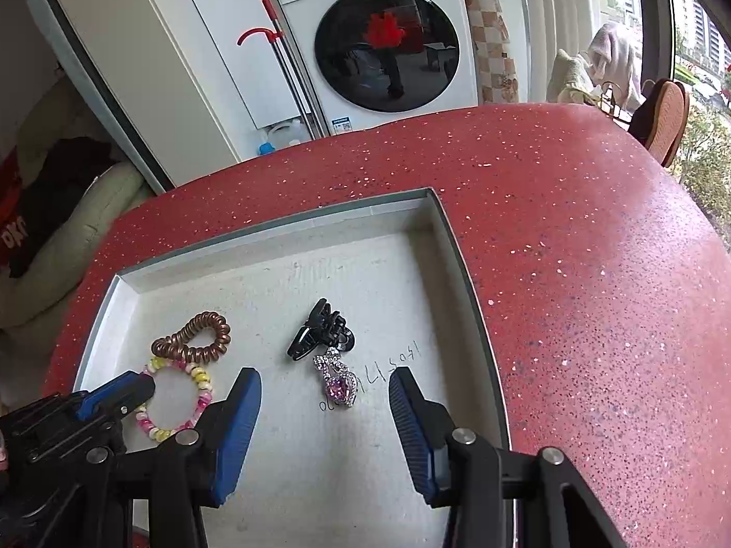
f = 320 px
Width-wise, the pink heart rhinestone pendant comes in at 17 mm.
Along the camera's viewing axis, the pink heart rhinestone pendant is 165 mm out.
